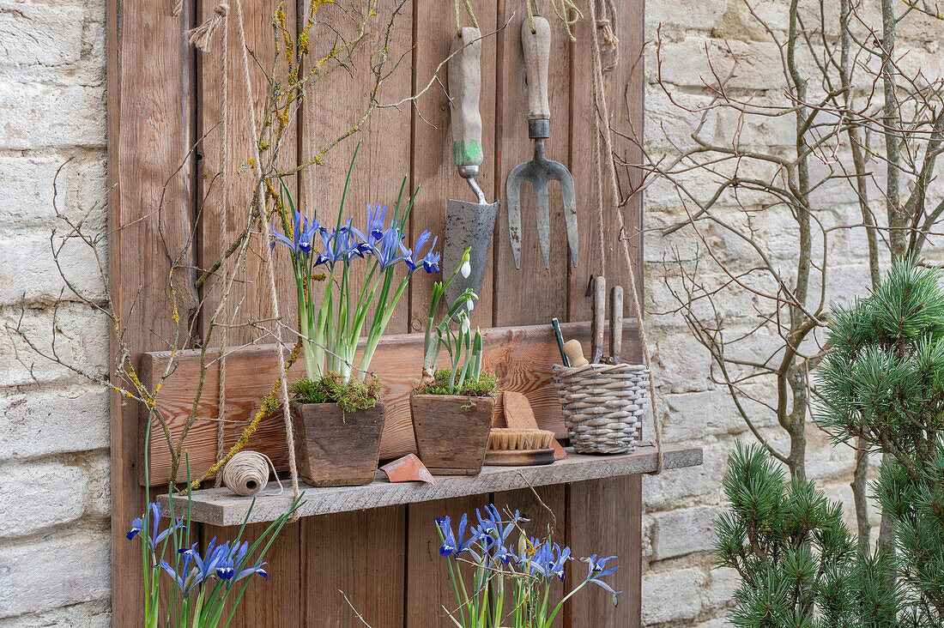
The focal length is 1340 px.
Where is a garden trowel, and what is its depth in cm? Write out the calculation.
Location: (468, 163)
Endpoints: (465, 27), (468, 286)
Apparent span = √((468 − 465)² + (286 − 27)²) = 259 px
Physical span ≈ 31.1 cm
Distance = focal length × physical span / apparent span = 1340 × 31.1 / 259 = 160.9 cm
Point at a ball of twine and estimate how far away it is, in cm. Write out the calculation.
Location: (248, 474)
Endpoints: (223, 476), (275, 469)
Apparent span = √((275 − 223)² + (476 − 469)²) = 52 px
Physical span ≈ 5.5 cm
Distance = focal length × physical span / apparent span = 1340 × 5.5 / 52 = 141.7 cm
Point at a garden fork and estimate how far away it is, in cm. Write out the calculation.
Location: (539, 161)
Endpoints: (535, 16), (545, 268)
Apparent span = √((545 − 535)² + (268 − 16)²) = 252 px
Physical span ≈ 31.3 cm
Distance = focal length × physical span / apparent span = 1340 × 31.3 / 252 = 166.4 cm
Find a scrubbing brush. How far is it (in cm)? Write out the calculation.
Location: (519, 447)
Endpoints: (488, 448), (551, 447)
Apparent span = √((551 − 488)² + (448 − 447)²) = 63 px
Physical span ≈ 7.4 cm
Distance = focal length × physical span / apparent span = 1340 × 7.4 / 63 = 157.4 cm
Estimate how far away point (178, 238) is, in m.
1.470
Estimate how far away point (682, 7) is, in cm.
185.1
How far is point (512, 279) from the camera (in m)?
1.705
